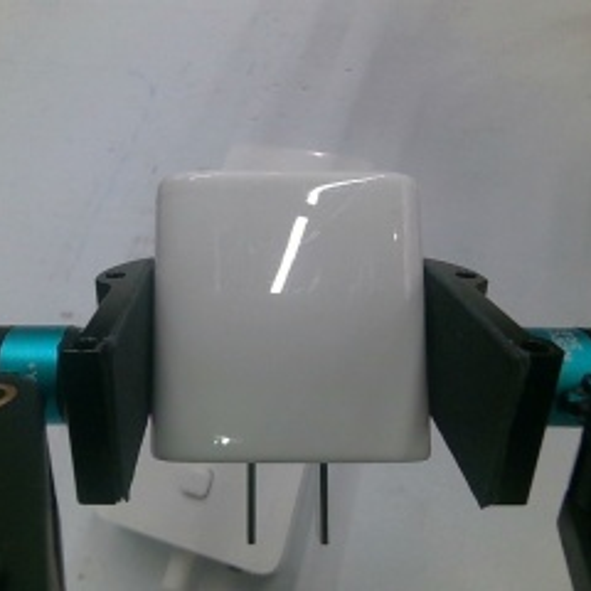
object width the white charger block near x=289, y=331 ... 4.8cm.
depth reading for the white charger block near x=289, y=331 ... 9.6cm.
